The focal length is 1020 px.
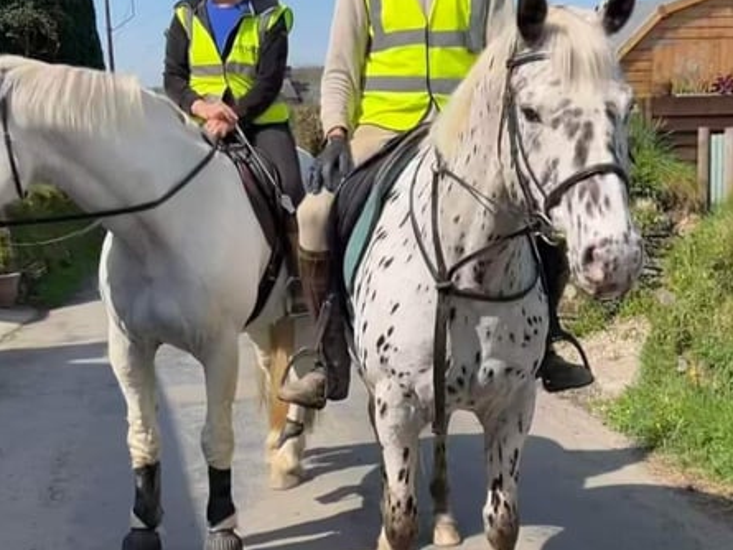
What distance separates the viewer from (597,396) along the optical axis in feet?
24.3

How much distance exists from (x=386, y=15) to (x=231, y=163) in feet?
3.46

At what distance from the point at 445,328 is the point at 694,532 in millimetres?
2337

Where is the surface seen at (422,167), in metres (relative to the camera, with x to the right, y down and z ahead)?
(0.20, -0.38, 3.58)

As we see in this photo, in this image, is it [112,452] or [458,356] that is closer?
[458,356]

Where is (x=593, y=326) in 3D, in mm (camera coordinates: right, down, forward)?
(1904, 436, 8578)

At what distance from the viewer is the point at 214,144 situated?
4630 millimetres

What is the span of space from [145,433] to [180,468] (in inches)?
60.5

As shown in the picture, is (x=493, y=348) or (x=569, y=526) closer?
(x=493, y=348)

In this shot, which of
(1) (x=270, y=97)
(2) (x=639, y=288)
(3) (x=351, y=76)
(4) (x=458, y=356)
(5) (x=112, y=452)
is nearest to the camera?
(4) (x=458, y=356)

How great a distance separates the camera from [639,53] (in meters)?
20.9

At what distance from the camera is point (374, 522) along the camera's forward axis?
5223mm

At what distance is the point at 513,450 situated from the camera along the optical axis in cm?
372

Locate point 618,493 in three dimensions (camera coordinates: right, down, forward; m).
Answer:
(1.38, 1.19, 5.59)

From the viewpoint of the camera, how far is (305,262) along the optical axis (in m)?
4.12

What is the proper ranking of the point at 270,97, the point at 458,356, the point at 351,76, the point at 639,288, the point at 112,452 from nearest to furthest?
the point at 458,356, the point at 351,76, the point at 270,97, the point at 112,452, the point at 639,288

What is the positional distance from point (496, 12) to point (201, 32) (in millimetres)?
1600

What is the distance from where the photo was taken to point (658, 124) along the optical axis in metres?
9.91

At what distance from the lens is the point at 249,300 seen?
14.7 feet

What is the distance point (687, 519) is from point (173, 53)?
3.47m

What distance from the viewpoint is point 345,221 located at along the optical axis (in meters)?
4.10

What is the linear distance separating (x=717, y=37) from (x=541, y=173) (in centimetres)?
2051

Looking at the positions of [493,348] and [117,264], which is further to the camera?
[117,264]
